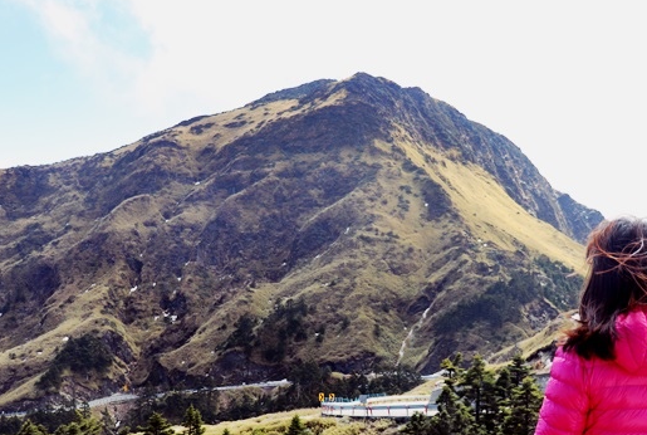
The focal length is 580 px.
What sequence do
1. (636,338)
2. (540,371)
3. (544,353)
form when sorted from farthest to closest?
(544,353)
(540,371)
(636,338)

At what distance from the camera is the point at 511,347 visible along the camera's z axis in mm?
71382

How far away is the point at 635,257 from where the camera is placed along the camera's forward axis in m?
2.24

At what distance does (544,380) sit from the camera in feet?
96.2

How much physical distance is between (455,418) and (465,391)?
16.3 feet

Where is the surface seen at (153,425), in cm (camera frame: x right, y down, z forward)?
(-566, 707, 1998)

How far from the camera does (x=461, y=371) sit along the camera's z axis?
70.8ft

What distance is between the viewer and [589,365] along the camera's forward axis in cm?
210

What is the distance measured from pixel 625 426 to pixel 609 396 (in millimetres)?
150

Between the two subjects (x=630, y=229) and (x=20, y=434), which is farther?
(x=20, y=434)

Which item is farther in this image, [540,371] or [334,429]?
[540,371]

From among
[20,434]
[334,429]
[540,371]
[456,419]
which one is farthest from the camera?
[540,371]

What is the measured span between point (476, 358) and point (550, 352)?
2017 centimetres

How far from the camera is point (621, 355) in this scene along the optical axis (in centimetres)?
206

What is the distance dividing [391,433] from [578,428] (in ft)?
79.7

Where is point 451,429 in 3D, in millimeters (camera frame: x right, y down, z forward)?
(3341, 5530, 14478)

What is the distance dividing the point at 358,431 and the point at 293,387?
176 feet

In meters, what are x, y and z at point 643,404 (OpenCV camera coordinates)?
(1.26, 0.74, 2.11)

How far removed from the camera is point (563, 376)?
2138mm

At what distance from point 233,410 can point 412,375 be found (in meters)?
23.9

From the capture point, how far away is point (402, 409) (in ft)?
97.2

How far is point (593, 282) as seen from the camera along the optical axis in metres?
2.35

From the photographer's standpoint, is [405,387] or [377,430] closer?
[377,430]
